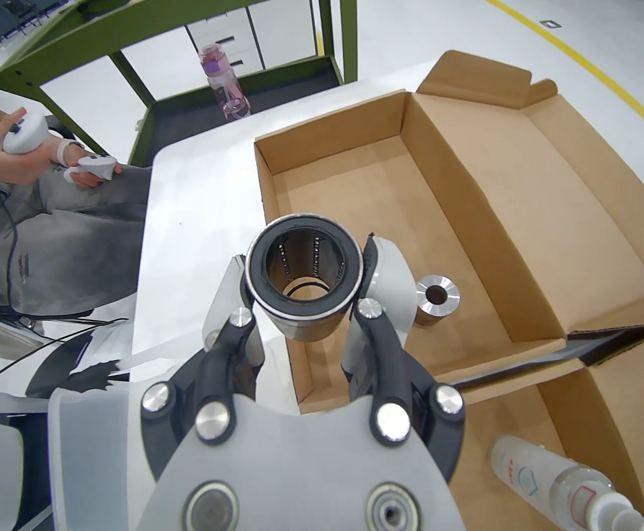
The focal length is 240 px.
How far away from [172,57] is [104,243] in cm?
245.9

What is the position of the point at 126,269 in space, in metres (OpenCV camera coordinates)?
(-0.401, 0.027, 0.508)

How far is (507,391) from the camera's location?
0.157m

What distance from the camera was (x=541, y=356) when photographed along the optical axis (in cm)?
16.2

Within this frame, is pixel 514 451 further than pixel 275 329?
No

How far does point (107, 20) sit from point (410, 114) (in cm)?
53.8

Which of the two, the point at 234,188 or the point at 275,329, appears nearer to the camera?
the point at 275,329

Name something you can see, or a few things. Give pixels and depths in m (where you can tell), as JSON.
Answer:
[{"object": "bottle", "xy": [543, 478], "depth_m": 0.126}, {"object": "steel linear bearing", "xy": [302, 282]}, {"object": "small steel bushing", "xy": [435, 301], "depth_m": 0.220}]

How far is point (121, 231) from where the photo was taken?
1.649 ft

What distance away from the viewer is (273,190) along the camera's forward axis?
341 millimetres

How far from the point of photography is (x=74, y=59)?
40.9 cm

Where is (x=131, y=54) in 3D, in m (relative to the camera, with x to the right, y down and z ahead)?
(-1.816, -2.051, 2.246)

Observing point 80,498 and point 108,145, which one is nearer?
point 80,498

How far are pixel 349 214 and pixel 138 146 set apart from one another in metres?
0.758

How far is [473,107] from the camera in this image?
0.301 metres

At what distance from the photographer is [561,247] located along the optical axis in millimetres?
201

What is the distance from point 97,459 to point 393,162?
0.477 metres

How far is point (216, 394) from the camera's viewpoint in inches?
2.48
